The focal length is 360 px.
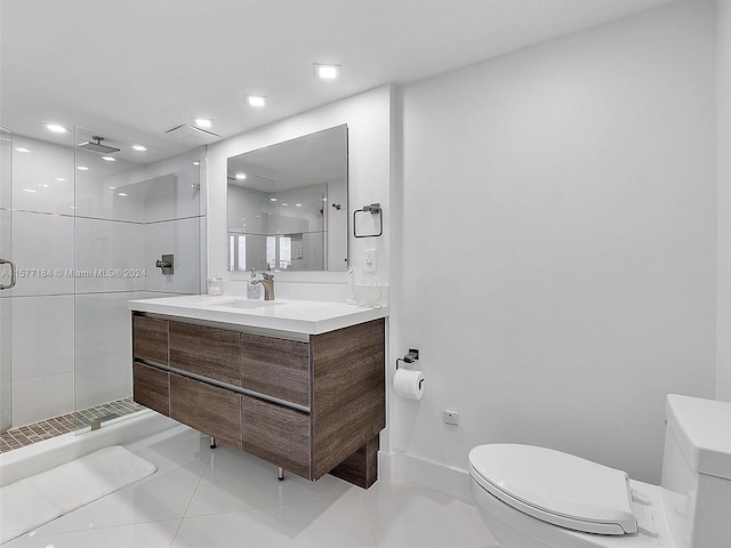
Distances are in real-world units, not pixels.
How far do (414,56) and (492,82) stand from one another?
40 centimetres

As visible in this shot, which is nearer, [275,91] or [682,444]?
[682,444]

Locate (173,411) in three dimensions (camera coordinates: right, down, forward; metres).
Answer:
(-1.08, 0.78, 2.01)

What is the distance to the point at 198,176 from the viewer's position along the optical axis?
283 cm

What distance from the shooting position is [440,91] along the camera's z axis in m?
1.83

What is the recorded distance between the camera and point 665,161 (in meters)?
1.35

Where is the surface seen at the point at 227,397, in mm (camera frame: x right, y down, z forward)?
(-666, 599, 1724)

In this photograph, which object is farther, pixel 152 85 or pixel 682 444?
pixel 152 85

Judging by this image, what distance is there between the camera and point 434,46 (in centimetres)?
161

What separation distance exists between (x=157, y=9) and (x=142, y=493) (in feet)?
7.28

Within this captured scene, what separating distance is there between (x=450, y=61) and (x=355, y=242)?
102cm

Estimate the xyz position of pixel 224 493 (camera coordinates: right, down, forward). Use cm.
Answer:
(-72, 113, 183)

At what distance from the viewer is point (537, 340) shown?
1.59 metres

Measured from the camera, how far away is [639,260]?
139cm

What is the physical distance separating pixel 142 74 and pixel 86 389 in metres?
2.11

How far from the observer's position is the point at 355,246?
6.65 ft

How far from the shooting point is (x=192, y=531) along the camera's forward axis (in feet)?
5.12

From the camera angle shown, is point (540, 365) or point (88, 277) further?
point (88, 277)

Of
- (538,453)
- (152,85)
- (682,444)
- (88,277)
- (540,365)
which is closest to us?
(682,444)

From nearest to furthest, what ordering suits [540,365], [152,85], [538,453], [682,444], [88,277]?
[682,444] → [538,453] → [540,365] → [152,85] → [88,277]

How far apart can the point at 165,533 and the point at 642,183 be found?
8.03 ft

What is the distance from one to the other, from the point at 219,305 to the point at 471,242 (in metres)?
1.48

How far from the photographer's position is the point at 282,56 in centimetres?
168
